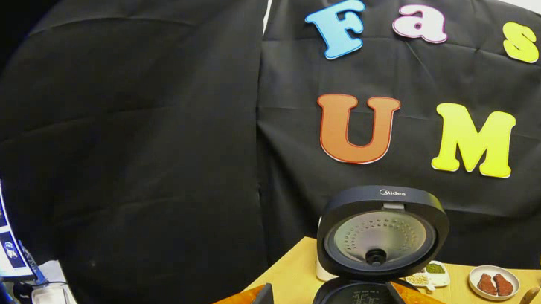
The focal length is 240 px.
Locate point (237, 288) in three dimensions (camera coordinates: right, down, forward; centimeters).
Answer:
(-20.1, 69.7, 93.4)

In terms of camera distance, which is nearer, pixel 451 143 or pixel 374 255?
pixel 374 255

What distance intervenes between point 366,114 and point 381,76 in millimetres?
185

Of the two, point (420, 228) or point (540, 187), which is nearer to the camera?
point (420, 228)

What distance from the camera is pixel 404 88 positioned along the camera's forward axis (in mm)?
755

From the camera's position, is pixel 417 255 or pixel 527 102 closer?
pixel 417 255

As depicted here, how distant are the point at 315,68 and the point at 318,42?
0.466ft

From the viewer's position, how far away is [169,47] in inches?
27.24

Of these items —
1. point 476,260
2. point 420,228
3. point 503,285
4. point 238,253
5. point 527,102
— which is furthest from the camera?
point 238,253

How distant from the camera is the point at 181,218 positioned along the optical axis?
0.789 meters

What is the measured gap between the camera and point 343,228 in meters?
0.342

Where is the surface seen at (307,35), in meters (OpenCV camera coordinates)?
(0.122, -0.597, 0.940)

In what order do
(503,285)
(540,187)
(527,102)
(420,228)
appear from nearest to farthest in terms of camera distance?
1. (420,228)
2. (503,285)
3. (540,187)
4. (527,102)

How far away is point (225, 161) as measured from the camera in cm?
91.5

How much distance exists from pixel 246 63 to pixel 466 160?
0.957 m

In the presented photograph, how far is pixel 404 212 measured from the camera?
0.913ft

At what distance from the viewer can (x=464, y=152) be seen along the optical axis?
25.19 inches

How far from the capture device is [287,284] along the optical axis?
1.850 ft

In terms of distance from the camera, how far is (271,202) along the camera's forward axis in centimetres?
102.2

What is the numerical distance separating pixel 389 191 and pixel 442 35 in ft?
2.762

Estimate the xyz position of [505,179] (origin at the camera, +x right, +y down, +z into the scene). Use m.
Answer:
(0.839, 0.075, 0.542)

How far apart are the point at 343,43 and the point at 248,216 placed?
91.9 centimetres

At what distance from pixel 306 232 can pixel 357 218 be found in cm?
70.0
